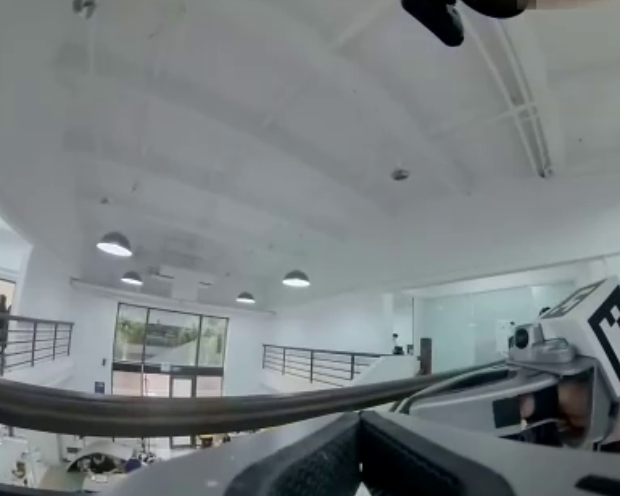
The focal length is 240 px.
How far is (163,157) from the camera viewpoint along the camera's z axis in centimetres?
342.4

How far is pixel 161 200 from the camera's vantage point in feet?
13.957

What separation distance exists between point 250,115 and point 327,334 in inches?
170.25

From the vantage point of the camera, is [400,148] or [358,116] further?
[400,148]

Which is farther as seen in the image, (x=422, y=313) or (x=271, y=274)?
(x=271, y=274)

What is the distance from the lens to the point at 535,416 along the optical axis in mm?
105

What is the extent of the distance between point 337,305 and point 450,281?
2.586 meters

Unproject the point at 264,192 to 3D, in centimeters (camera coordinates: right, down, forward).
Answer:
(-76.3, -93.9, 417.9)

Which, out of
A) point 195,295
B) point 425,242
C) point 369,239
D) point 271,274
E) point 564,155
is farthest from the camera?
point 271,274

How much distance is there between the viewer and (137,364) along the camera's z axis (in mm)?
5561

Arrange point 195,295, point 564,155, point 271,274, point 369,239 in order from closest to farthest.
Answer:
point 564,155
point 369,239
point 195,295
point 271,274

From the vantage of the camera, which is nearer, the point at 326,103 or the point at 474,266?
the point at 326,103

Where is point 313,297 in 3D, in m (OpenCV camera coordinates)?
(0.059, 1.117, 5.510)

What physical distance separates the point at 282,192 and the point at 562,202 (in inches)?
161.13

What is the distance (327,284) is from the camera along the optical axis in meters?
5.243

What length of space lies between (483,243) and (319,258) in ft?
11.671

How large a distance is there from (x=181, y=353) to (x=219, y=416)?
7.152 meters

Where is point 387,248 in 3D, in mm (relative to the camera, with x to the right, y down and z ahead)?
(1367, -5, 4212)

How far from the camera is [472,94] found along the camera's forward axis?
77.74 inches

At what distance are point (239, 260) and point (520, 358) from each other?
642.3 centimetres

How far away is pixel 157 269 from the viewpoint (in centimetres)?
567.4

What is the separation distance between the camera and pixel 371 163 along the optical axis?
331.7 cm

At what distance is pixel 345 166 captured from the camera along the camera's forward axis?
346.4cm
